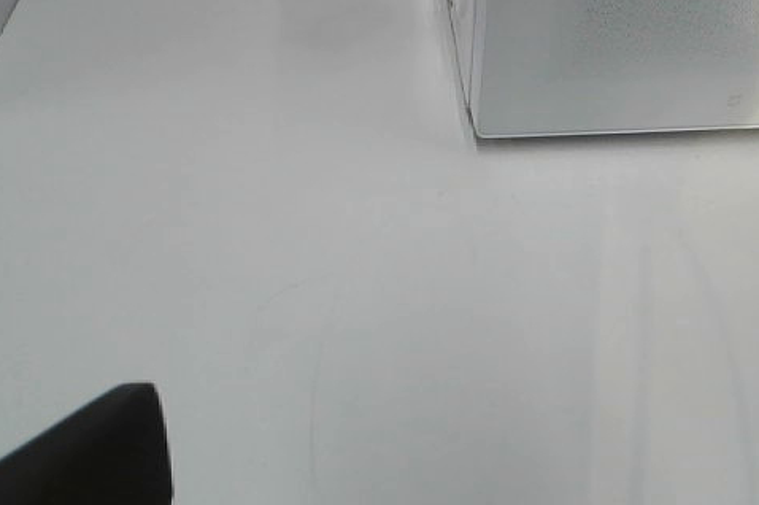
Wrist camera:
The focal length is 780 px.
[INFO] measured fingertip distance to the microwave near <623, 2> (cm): 38.6
